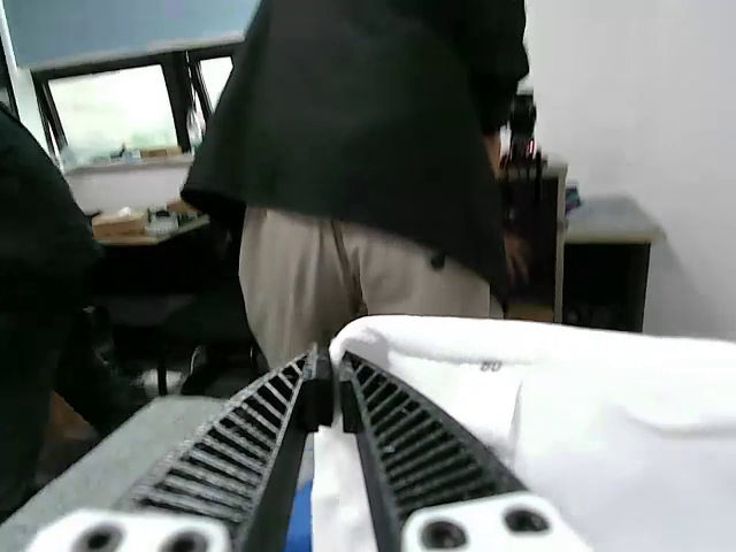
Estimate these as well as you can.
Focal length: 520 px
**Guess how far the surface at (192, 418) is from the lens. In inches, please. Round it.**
Roughly 28 in.

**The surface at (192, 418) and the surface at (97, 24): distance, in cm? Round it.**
Around 206 cm, point to point.

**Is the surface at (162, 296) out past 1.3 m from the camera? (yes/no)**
Yes

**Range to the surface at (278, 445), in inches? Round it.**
I'd say 4 in.

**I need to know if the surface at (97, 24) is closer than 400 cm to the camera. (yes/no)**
Yes

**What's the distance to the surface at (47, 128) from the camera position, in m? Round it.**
2.38 m, roughly.

